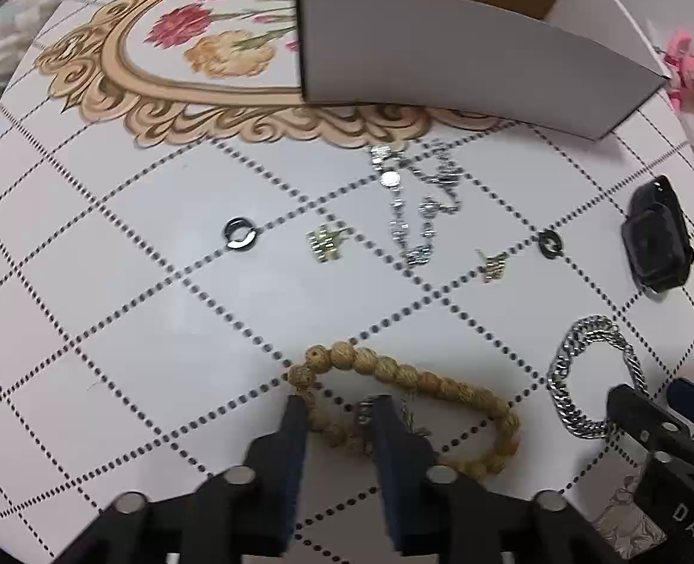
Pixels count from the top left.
Work out how far the open white cardboard box at pixel (453, 56) is from the camera's viewpoint.
(a) 27 centimeters (b) 19 centimeters (c) 13 centimeters (d) 39 centimeters
=> (c)
Please report the distance between the lens and the white patterned table at pixel (96, 323).
(a) 51 centimeters (b) 13 centimeters (c) 100 centimeters (d) 26 centimeters
=> (b)
What's the z-distance of the spot at pixel (362, 421) from the camera?
(a) 31 centimeters (b) 13 centimeters (c) 20 centimeters
=> (b)
Please report the distance between the lens and the spot at pixel (325, 417).
(a) 13 centimeters (b) 23 centimeters (c) 38 centimeters (d) 8 centimeters
=> (a)
Give the depth of the spot at pixel (332, 488) relative to the camera.
(a) 19 centimeters (b) 13 centimeters (c) 27 centimeters (d) 39 centimeters
=> (b)
Camera distance of the spot at pixel (335, 286)?
(a) 14 centimeters (b) 25 centimeters (c) 74 centimeters (d) 43 centimeters
=> (a)
Less than 21 centimeters between the lens and the spot at pixel (167, 408)?
(a) No (b) Yes
=> (b)
